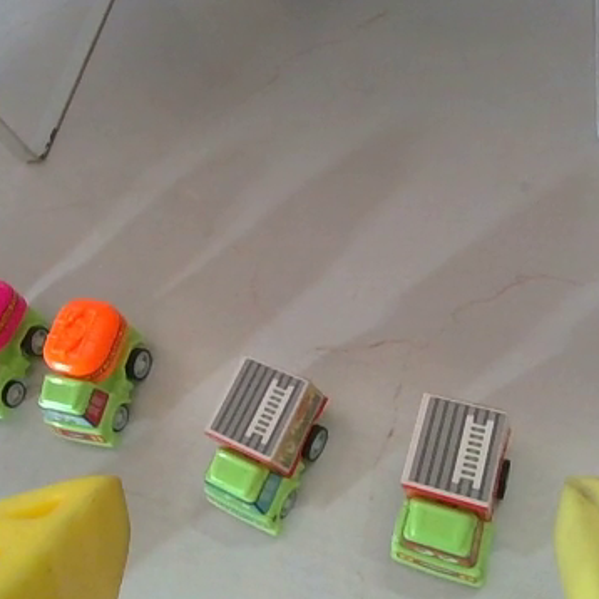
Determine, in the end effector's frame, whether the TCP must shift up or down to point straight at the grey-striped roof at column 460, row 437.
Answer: down
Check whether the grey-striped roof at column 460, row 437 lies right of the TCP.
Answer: yes
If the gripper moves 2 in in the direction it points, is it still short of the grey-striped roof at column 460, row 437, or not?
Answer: yes
